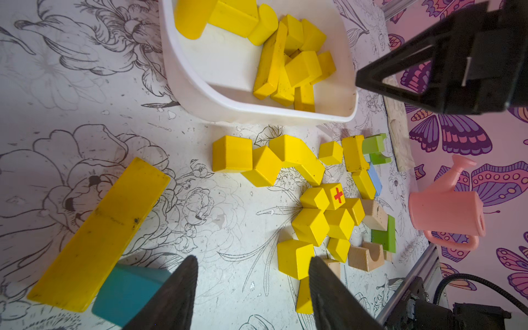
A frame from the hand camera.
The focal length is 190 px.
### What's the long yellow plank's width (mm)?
About 30 mm

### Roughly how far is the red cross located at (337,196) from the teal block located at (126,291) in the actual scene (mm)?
About 243 mm

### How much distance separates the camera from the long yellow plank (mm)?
About 120 mm

